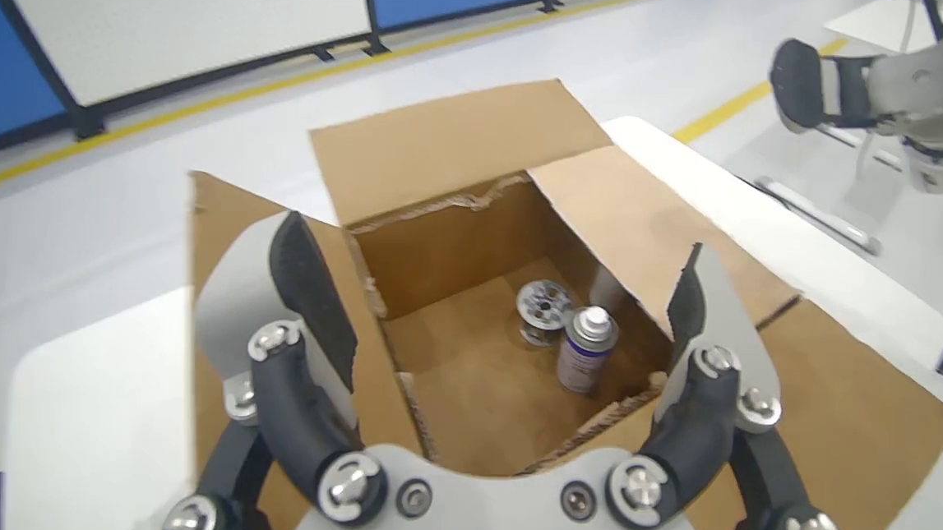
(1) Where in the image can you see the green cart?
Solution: not in the image
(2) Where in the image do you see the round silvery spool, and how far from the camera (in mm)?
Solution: (542, 309), 402 millimeters
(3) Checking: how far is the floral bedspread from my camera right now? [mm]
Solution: floral bedspread not visible
